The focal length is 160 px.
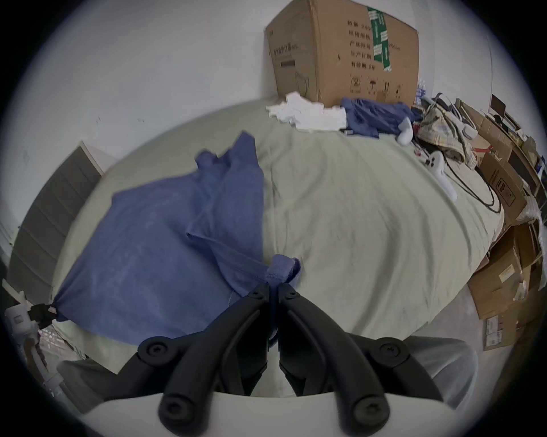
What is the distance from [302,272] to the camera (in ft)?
0.607

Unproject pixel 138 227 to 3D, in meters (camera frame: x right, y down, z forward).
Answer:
(-0.281, 0.018, 0.261)

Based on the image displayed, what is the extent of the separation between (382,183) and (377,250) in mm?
146

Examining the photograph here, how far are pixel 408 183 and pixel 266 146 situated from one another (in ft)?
1.094

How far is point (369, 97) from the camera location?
0.424 metres

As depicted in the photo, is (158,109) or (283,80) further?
(158,109)

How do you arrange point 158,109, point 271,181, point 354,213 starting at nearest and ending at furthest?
point 354,213, point 271,181, point 158,109

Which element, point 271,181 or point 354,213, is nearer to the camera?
point 354,213

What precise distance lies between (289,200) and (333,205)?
7.1cm

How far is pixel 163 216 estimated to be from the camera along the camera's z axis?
26.5 centimetres

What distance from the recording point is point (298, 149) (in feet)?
1.150

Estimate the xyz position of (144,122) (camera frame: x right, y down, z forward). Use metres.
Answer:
(-0.867, -0.651, 0.733)

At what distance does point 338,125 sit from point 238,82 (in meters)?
0.790

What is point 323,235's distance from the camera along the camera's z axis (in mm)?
212

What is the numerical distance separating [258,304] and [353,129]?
487 mm

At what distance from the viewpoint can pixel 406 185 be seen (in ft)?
0.801

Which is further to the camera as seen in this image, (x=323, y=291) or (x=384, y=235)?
(x=384, y=235)

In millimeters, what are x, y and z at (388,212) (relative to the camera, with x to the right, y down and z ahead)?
(183, -11, 216)

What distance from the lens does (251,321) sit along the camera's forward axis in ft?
0.225

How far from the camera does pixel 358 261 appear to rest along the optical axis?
0.180 m

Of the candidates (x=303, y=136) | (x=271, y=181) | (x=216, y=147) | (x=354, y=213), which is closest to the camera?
(x=354, y=213)

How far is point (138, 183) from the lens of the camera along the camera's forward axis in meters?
0.413
